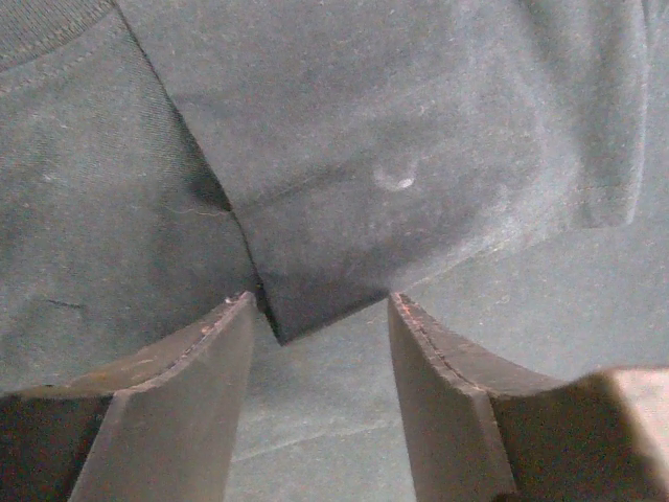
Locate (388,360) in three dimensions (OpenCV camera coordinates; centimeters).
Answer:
(2.5, 5.0, 20.0)

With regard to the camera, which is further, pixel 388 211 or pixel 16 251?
pixel 388 211

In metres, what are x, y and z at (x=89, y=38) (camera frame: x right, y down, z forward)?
(-0.067, -0.059, 0.109)

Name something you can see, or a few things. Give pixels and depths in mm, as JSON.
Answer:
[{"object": "black shirt", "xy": [418, 126], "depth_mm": 154}]

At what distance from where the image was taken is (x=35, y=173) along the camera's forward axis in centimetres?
11.7

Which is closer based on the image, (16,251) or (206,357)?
(206,357)

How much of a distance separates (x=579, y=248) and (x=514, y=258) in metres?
0.044

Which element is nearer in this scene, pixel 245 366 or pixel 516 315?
pixel 245 366

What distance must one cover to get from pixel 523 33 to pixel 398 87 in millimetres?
55

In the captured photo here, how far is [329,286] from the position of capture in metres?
0.164

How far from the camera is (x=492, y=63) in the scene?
0.507 ft

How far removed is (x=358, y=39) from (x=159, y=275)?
0.105 metres

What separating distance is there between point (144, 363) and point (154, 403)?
1.5 centimetres

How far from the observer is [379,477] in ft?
0.777

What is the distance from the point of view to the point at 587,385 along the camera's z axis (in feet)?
0.121

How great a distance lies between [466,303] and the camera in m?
0.203

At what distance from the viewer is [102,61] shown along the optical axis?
0.369 ft

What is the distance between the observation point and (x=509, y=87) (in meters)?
0.162
